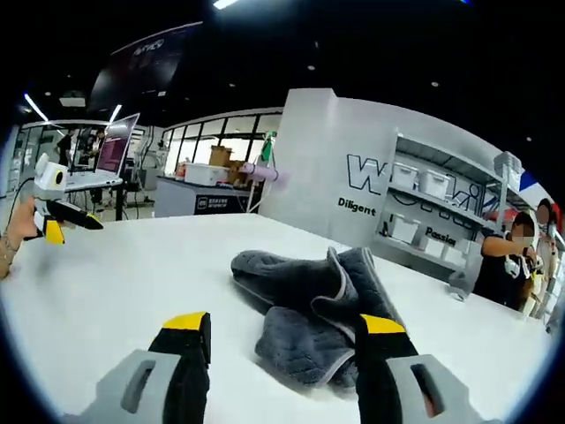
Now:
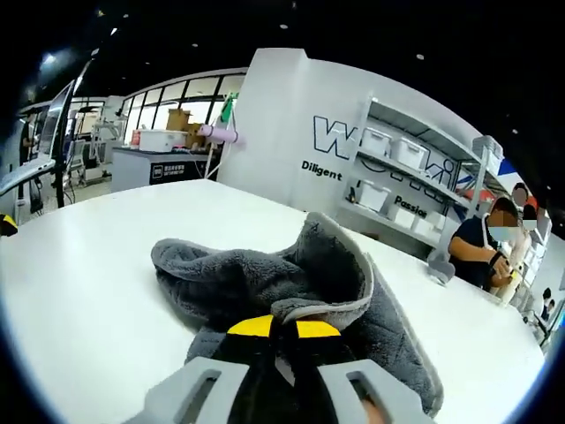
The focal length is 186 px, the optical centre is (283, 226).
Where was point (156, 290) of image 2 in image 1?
[234, 287]
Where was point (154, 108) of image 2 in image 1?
[195, 141]
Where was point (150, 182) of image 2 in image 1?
[195, 212]
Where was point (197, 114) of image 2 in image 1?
[237, 151]
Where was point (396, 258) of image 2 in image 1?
[420, 280]
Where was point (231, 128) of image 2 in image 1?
[271, 167]
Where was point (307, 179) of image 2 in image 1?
[344, 215]
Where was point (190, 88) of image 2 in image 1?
[228, 125]
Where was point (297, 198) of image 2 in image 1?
[335, 233]
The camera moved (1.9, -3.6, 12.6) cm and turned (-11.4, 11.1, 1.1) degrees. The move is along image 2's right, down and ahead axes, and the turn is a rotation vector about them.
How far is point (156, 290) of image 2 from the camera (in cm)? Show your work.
Same point in image 1: (234, 287)
Lens distortion: too large to triangulate
Depth by eye ≈ 20.6 cm
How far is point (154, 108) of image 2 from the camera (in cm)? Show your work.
Same point in image 1: (195, 141)
Lens distortion: too large to triangulate
Depth by eye ≈ 338.9 cm
